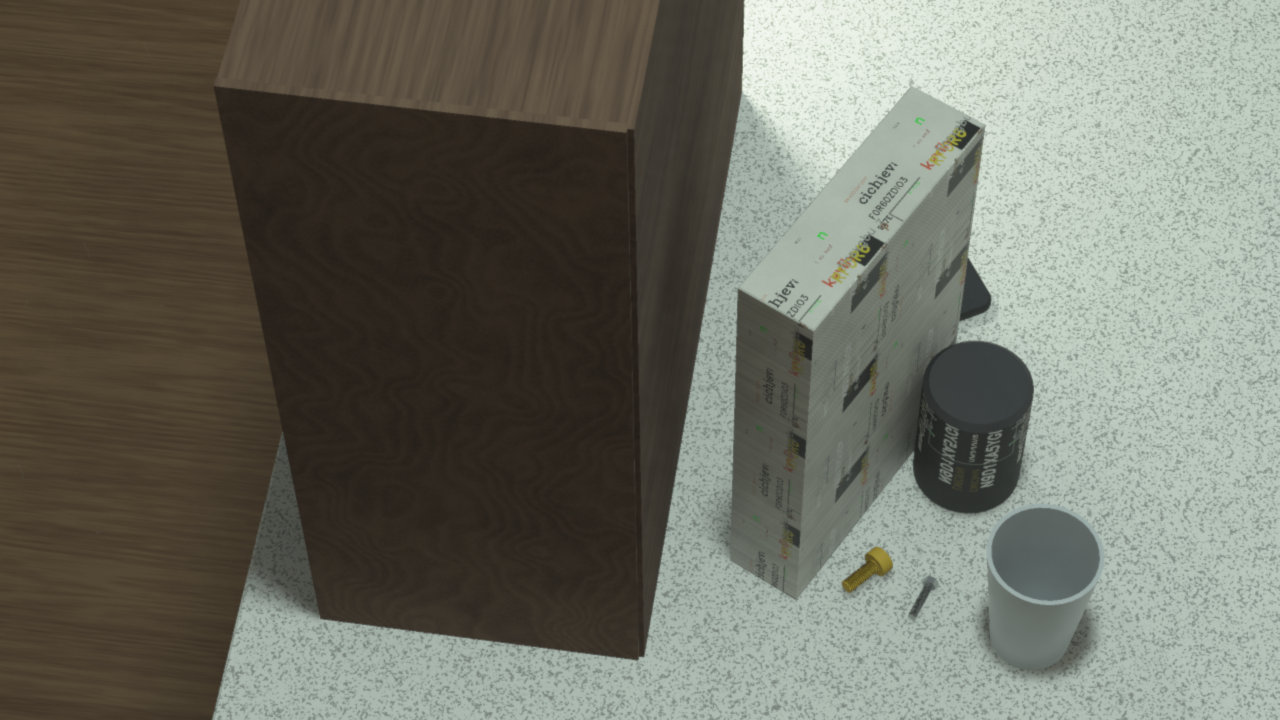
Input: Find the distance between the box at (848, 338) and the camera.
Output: 181 centimeters.
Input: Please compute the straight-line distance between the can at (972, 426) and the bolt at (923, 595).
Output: 13 centimeters.
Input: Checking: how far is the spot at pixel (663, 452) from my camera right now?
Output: 194 centimeters.
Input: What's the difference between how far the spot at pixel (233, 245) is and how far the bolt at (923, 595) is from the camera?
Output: 100 centimeters.
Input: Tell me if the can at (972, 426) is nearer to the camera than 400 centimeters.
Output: Yep.
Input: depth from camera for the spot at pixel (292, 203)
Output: 162 centimeters.
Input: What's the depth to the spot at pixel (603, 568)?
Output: 189 centimeters.
